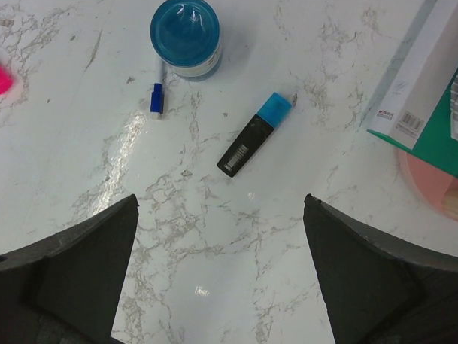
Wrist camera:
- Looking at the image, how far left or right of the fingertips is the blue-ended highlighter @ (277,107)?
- 6.3 centimetres right to line up with the blue-ended highlighter @ (277,107).
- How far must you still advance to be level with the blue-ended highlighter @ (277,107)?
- The blue-ended highlighter @ (277,107): 17.5 centimetres.
